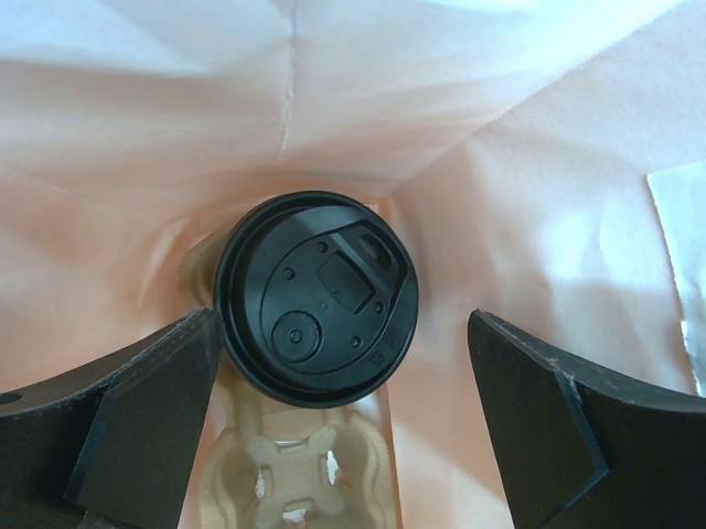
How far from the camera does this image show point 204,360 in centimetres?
13.1

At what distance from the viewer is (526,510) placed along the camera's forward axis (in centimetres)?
10.2

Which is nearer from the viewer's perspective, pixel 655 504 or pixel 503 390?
pixel 655 504

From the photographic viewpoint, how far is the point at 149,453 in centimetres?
9.6

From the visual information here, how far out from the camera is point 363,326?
0.163 metres

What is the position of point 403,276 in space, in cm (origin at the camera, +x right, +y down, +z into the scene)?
(1.9, 0.3, 16.6)

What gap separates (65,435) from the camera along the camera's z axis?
6.7 cm

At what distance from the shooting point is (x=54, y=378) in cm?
8.7

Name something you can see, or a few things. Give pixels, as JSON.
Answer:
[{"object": "coffee", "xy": [314, 298]}, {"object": "cardboard tray", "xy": [298, 474]}]

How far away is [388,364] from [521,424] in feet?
0.218

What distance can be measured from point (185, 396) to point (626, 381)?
0.344ft

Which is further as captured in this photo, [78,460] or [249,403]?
[249,403]

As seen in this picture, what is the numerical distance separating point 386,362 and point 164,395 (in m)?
0.085

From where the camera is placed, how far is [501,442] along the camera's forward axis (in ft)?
0.389

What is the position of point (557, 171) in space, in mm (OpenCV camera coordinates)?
(57, -27, 121)

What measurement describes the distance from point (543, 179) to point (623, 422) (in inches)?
3.04

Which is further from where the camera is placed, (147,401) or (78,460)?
(147,401)

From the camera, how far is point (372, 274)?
0.163 m
